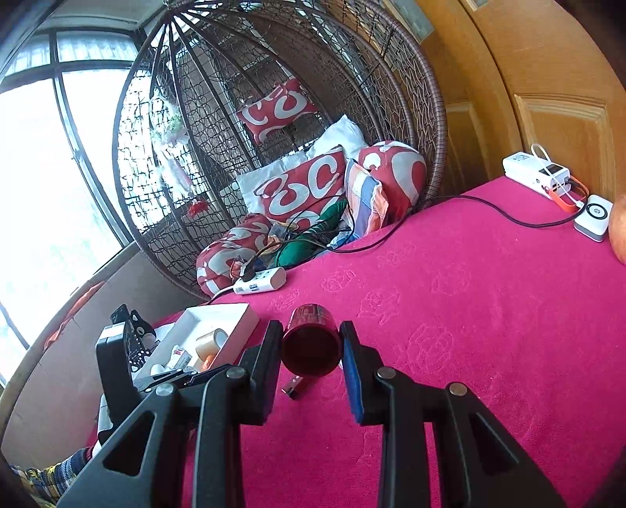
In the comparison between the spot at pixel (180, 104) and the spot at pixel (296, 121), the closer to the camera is the spot at pixel (180, 104).
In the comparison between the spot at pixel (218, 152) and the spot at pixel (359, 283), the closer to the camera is the spot at pixel (359, 283).
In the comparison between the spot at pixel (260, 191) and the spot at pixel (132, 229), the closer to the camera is the spot at pixel (132, 229).
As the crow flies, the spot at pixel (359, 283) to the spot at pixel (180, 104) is 95.4 cm.
